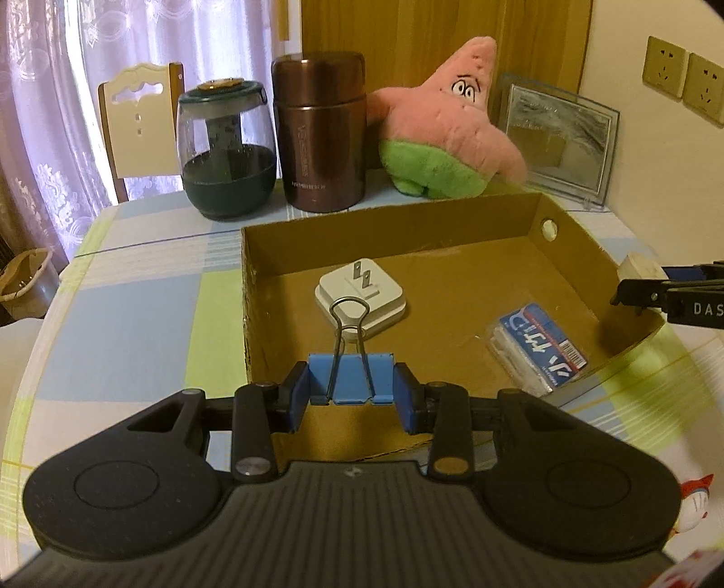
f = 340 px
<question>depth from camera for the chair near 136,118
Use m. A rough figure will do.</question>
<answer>It's roughly 0.82 m from the lens.</answer>
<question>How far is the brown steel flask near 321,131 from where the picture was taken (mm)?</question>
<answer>348 mm or so.</answer>
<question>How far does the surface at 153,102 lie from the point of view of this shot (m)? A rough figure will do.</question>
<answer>0.78 m or so.</answer>
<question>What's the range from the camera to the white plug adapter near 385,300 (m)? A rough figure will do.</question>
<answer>Approximately 0.27 m.</answer>
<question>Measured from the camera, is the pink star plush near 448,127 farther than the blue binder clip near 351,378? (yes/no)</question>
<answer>Yes.</answer>
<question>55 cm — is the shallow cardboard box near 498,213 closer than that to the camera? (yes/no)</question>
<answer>Yes.</answer>
